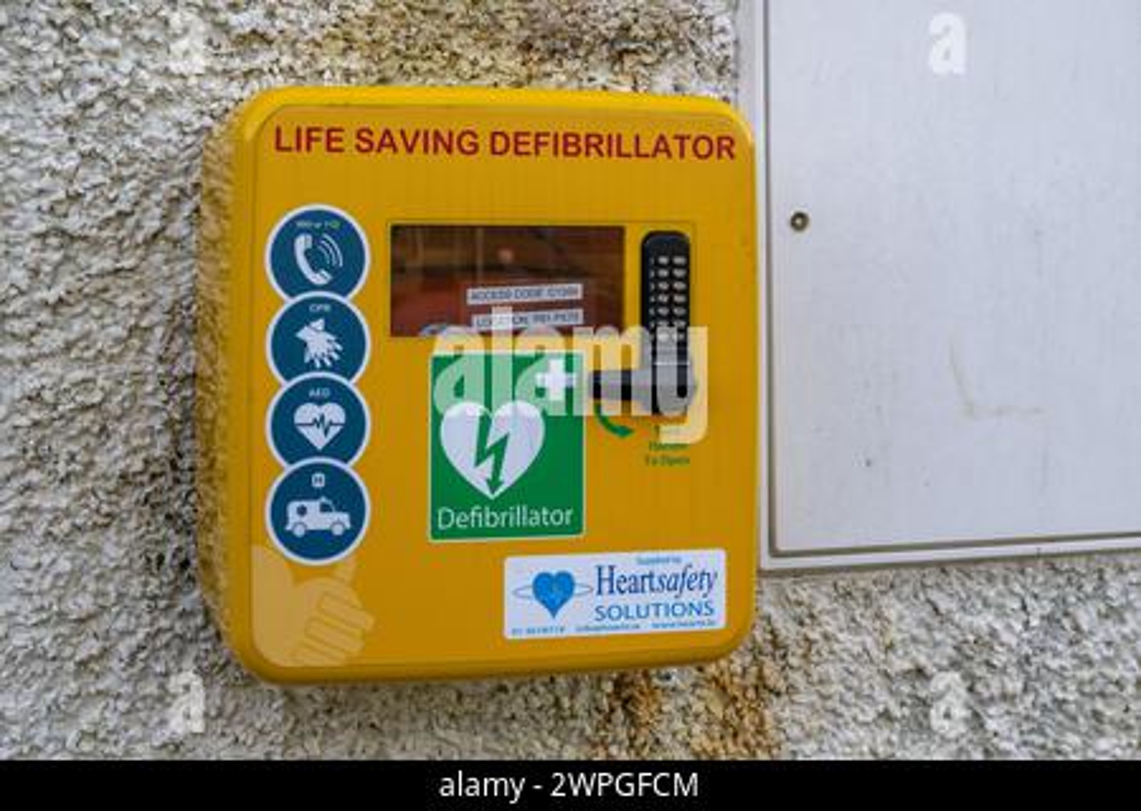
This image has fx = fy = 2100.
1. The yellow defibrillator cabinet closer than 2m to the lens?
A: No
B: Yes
B
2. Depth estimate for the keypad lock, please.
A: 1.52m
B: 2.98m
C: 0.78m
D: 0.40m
A
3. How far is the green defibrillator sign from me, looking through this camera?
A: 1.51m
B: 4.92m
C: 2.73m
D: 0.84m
A
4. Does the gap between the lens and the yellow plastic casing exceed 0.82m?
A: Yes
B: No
A
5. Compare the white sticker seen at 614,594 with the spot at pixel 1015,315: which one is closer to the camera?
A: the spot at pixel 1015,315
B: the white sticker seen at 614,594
B
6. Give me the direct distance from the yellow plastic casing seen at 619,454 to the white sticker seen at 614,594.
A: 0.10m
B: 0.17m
A
